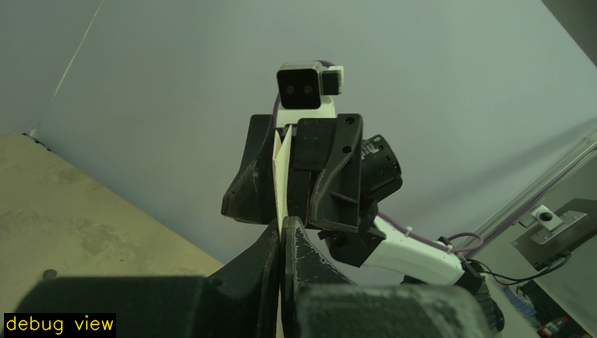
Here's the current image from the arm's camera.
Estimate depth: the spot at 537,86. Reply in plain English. 26.2 in or so.
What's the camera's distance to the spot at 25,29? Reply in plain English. About 20.8 in from the camera.
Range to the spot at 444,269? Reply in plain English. Roughly 17.4 in.
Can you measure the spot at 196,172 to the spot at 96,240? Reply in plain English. Around 10.0 in.
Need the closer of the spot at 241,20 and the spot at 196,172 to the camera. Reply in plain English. Should be the spot at 241,20.
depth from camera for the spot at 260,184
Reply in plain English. It's roughly 10.3 in from the lens.
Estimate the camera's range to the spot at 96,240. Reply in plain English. Somewhere near 23.8 in.
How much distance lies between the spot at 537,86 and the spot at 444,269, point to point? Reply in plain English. It comes to 20.1 in.
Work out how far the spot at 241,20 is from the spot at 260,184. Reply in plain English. They're about 20.2 in apart.
